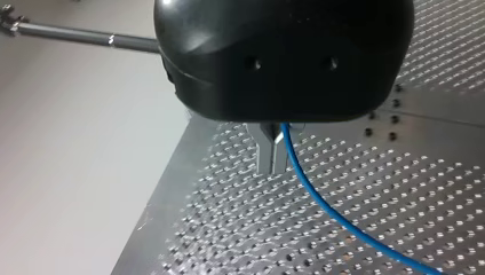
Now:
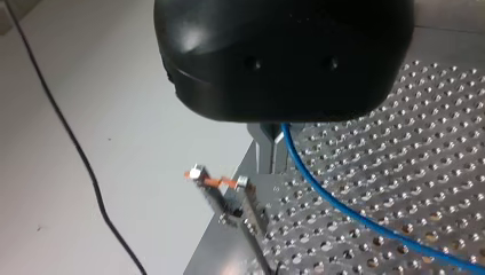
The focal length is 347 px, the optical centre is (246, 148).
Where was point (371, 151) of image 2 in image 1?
[241, 217]
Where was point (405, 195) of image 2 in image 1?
[263, 257]
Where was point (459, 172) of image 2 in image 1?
[306, 234]
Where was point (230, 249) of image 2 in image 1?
out of view
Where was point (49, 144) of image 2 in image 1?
out of view
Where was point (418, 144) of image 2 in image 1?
[277, 209]
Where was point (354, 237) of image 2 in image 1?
out of view
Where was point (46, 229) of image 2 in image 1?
out of view
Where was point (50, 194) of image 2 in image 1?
out of view
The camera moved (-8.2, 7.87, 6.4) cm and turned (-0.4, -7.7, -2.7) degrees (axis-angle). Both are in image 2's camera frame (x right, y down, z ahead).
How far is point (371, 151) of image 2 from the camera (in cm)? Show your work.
Match in image 1: (241, 217)
Lens distortion: small
Without the rotation = (241, 217) rotated by (0.4, 7.7, 2.7) degrees = (285, 216)
Parallax in x = 285 - 371 = -86 px
Pixels from centre = 285 - 246 = 39 px
Depth = (focal length * move right - pixels from centre * move ahead) / parallax = (347 * (-8.2) - 39 * 6.4) / (-86) = (-2845.4 - 249.6) / (-86) = -3095 / (-86) = 36.0 cm
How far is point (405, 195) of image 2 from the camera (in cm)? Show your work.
Match in image 1: (263, 257)
Lens distortion: small
Without the rotation = (263, 257) rotated by (0.4, 7.7, 2.7) degrees = (305, 258)
Parallax in x = 305 - 405 = -100 px
Pixels from centre = 305 - 246 = 59 px
Depth = (focal length * move right - pixels from centre * move ahead) / parallax = (347 * (-8.2) - 59 * 6.4) / (-100) = (-2845.4 - 377.6) / (-100) = -3223 / (-100) = 32.2 cm
